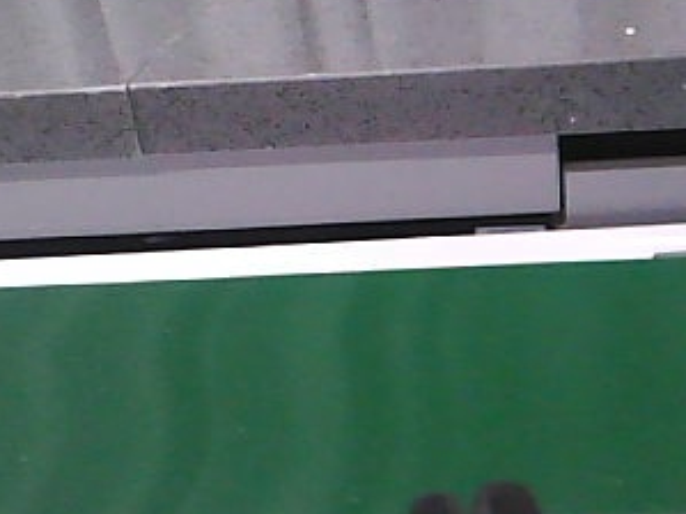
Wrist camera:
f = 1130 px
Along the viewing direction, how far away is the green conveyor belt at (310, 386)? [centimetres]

~36.2 cm

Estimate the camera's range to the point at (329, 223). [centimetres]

~63.2 cm

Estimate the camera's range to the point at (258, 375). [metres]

~0.372 m

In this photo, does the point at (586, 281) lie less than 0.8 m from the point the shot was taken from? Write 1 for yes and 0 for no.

1

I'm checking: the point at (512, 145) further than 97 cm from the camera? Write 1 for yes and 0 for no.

0

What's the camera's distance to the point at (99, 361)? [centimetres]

~39.4 cm

